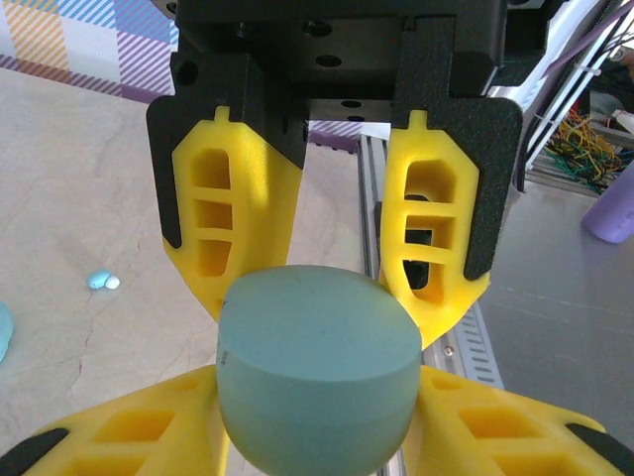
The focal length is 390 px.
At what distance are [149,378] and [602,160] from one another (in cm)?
94.0

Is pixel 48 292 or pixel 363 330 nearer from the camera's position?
pixel 363 330

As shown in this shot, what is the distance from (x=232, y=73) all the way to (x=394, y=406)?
0.255 feet

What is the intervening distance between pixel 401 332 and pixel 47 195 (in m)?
0.477

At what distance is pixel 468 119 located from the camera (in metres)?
0.078

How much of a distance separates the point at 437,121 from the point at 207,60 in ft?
0.178

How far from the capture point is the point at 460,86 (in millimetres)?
80

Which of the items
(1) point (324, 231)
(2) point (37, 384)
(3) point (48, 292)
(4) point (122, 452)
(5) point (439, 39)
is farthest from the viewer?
(1) point (324, 231)

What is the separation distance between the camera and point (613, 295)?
0.535 m

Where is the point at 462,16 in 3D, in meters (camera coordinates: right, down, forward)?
(0.029, -0.043, 0.075)

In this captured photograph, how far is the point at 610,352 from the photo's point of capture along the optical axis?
452 millimetres

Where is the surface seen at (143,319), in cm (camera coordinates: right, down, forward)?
(-15.1, 7.2, 34.7)

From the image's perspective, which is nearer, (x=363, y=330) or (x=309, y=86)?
(x=363, y=330)

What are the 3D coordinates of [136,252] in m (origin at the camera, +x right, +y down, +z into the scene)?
(-0.181, 0.013, 0.401)

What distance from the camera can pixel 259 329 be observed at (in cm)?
7.4

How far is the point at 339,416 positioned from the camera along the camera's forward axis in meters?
0.063

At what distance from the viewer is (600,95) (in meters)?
1.124

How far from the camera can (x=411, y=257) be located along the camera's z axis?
0.089 m

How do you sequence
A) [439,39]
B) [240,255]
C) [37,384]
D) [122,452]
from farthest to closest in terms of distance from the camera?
[37,384]
[240,255]
[439,39]
[122,452]

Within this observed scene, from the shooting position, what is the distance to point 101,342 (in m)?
0.323

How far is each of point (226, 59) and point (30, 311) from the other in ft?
1.119

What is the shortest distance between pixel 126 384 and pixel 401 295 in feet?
0.945
